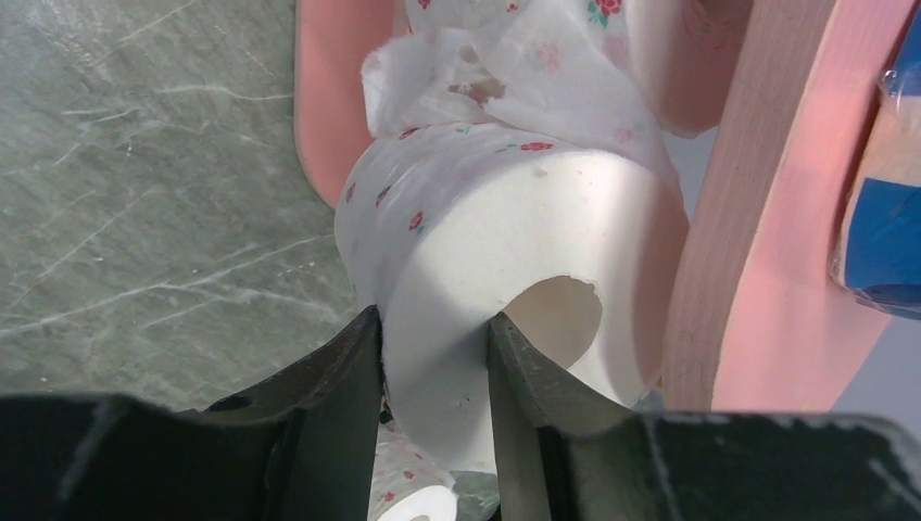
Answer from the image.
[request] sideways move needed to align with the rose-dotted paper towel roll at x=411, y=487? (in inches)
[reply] left: 1.6 in
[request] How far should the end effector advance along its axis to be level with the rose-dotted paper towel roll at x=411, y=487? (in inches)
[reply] 1.4 in
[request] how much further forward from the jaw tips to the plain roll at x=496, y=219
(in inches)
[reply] 0.3 in
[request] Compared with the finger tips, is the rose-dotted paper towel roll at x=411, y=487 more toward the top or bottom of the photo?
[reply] bottom
